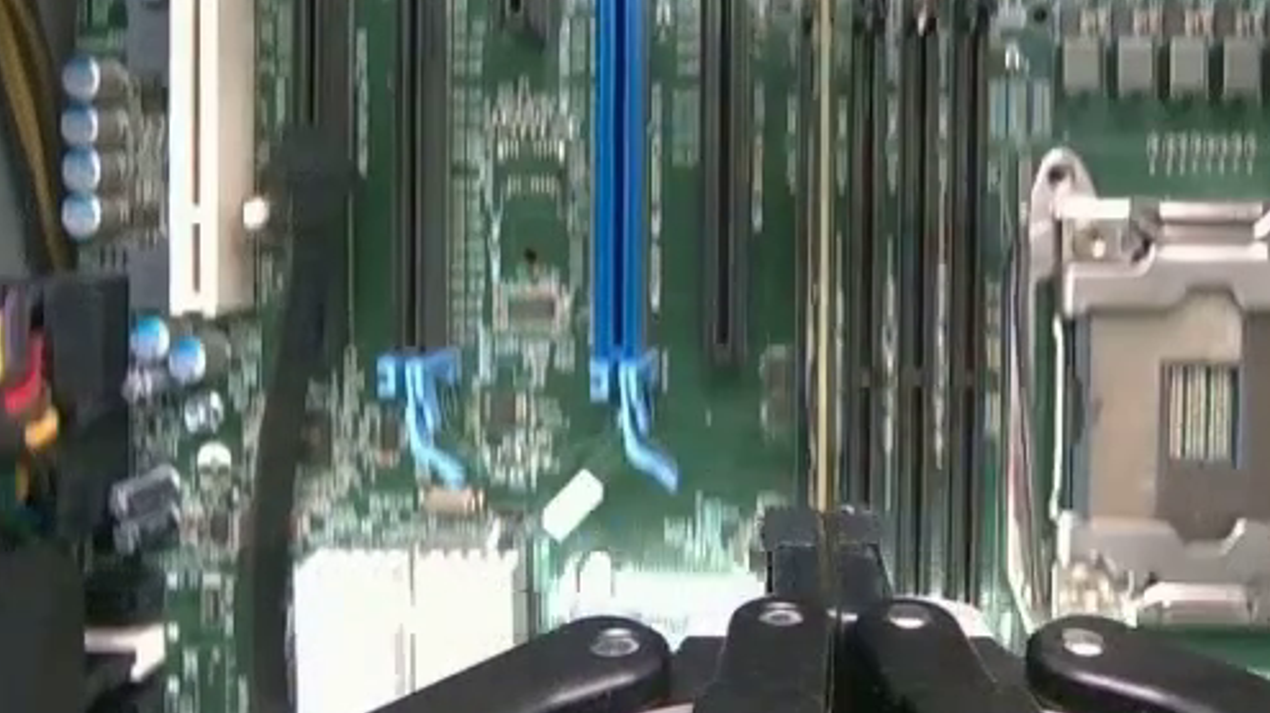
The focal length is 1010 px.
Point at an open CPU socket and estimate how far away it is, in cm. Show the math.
Position in the image: (1199, 391)
Edge pixels: (1205, 202), (1210, 627)
Size in pixels = sqrt((1210 - 1205)^2 + (627 - 202)^2) = 425 px
Physical size ≈ 8.5 cm
Depth = focal length * physical size / size in pixels = 1010 * 8.5 / 425 = 20.2 cm
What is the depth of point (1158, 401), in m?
0.201
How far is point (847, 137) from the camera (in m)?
0.202
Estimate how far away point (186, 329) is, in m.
0.205
